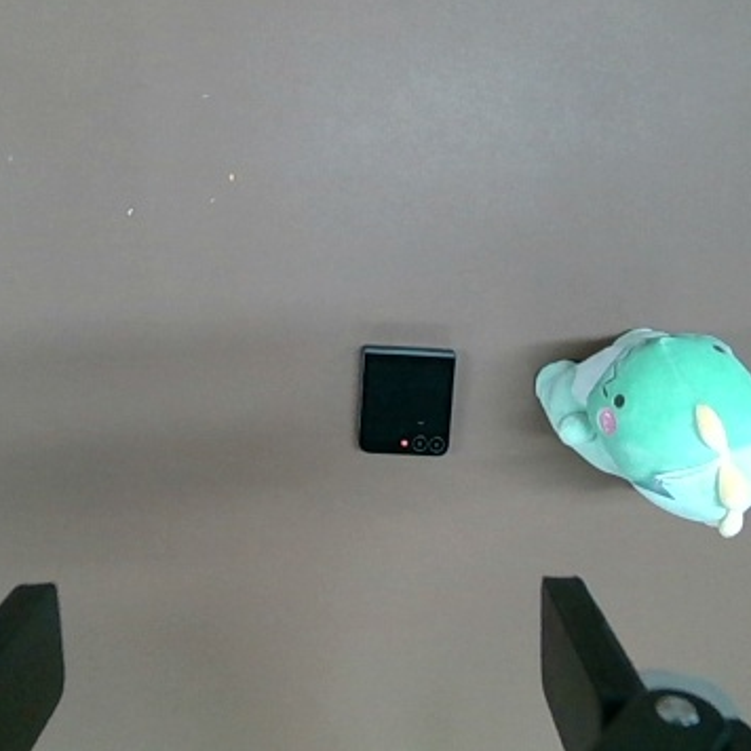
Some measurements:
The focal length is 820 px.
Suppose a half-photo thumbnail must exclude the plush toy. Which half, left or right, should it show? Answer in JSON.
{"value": "left"}
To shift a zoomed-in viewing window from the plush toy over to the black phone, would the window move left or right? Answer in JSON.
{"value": "left"}
